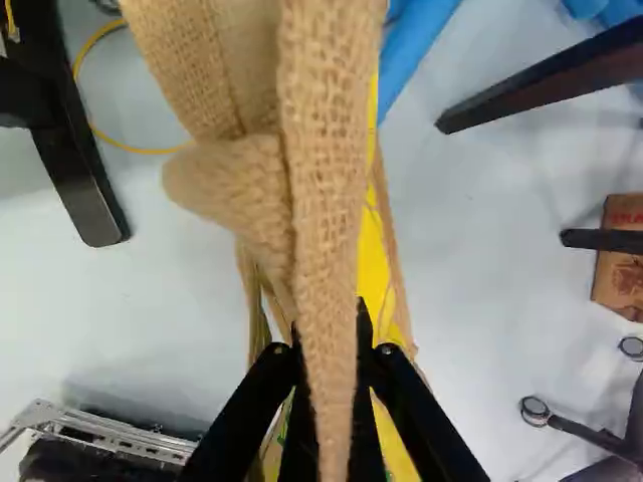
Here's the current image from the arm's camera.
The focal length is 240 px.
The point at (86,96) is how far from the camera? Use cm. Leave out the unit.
38.7
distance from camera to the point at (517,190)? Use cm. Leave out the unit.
54.3
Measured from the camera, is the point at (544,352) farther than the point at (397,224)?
yes
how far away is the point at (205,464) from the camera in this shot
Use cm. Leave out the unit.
8.0
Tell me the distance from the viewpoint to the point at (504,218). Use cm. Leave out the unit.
55.3
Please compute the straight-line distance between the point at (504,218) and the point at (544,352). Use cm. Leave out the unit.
42.9
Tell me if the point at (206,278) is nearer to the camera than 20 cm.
no
